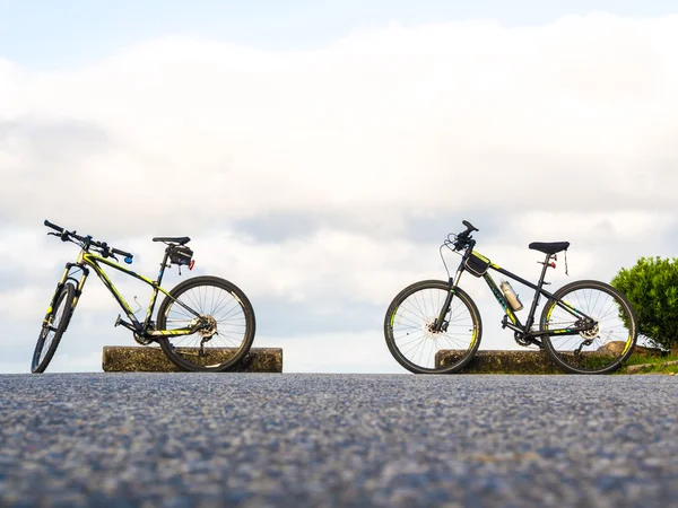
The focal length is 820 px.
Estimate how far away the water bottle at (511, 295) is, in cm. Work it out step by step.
Edges: (501, 280), (520, 310)
Physical size ≈ 41.0 cm
Size in pixels = √((520 − 501)² + (310 − 280)²) = 36 px
Depth = focal length × physical size / size in pixels = 820 × 41.0 / 36 = 933.9 cm
